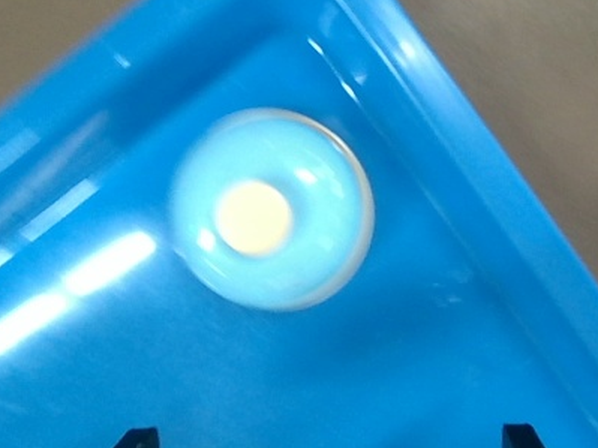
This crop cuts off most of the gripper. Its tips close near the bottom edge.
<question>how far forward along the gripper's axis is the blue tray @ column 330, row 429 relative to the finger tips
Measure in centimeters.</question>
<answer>4.1 cm</answer>
